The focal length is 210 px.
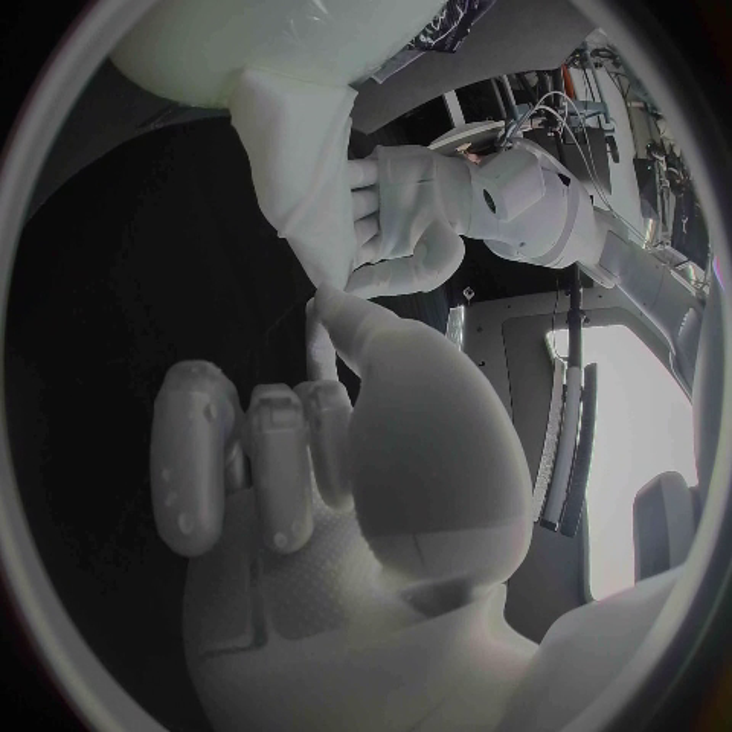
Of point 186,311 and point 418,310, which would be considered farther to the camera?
point 418,310

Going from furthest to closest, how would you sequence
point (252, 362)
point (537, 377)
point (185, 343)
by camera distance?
point (537, 377) → point (252, 362) → point (185, 343)

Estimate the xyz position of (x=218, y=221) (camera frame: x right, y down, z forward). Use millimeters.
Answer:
(-378, -309, 419)

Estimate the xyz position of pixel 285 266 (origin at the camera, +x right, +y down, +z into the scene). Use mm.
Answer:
(-246, -266, 623)

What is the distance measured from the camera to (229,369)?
47.5cm

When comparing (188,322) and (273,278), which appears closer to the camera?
(188,322)

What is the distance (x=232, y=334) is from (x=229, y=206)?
294 millimetres

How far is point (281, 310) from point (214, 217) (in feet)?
1.00

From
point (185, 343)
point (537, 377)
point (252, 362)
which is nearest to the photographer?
point (185, 343)

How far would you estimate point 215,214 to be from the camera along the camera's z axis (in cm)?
40.8

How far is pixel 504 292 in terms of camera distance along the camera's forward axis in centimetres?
249.6

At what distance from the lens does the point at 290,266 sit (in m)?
0.64

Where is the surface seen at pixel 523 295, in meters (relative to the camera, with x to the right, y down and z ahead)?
(2.361, -0.821, 2.335)

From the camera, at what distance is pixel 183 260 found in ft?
1.17

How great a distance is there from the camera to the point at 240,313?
0.50m

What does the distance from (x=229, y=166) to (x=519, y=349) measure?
2599mm

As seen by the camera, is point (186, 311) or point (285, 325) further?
point (285, 325)

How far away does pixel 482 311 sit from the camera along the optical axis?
2614 mm

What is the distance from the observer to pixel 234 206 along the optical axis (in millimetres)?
449

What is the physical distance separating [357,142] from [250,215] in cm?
109.4

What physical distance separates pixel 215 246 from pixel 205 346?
0.700ft

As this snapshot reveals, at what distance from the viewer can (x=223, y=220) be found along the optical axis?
1.407 ft

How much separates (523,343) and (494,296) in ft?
3.23
